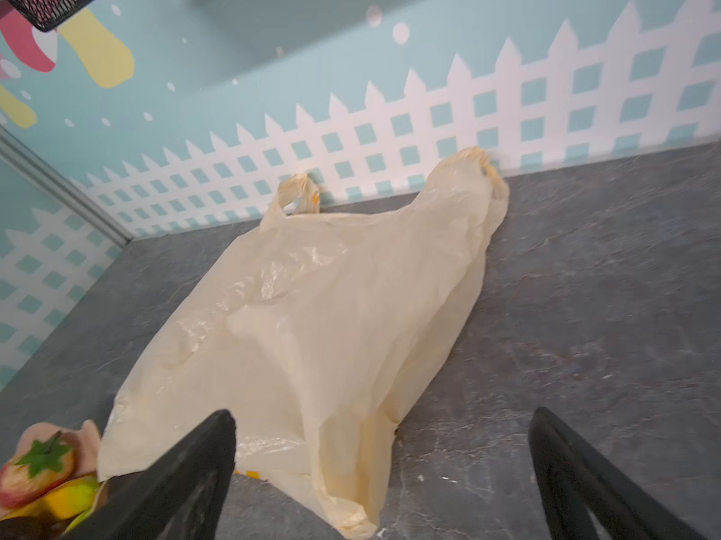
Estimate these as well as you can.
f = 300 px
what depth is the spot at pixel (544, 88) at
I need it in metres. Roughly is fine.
Approximately 0.37m.
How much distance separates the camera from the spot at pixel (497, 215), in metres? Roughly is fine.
Approximately 0.36m.
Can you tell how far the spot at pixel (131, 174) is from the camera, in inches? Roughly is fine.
Approximately 26in.
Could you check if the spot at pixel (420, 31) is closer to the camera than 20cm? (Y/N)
N.
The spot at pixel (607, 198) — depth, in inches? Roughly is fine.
Approximately 13in.
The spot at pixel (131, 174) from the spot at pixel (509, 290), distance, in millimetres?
Approximately 753mm.
